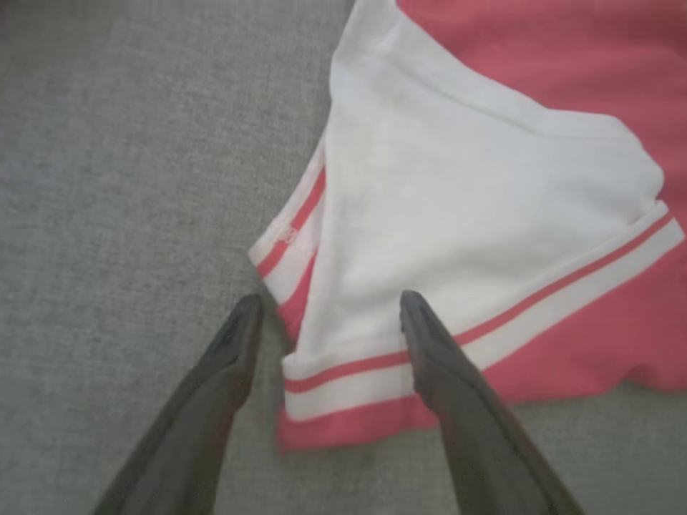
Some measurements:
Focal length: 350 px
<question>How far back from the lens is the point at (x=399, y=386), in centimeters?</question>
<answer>10.4</answer>
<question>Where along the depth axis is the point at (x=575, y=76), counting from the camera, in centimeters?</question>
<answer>15.1</answer>
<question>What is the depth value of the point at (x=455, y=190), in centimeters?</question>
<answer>12.5</answer>
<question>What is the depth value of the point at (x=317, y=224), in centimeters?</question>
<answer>11.1</answer>
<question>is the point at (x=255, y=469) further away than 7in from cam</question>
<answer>Nope</answer>
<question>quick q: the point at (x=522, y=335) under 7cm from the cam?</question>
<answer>Nope</answer>
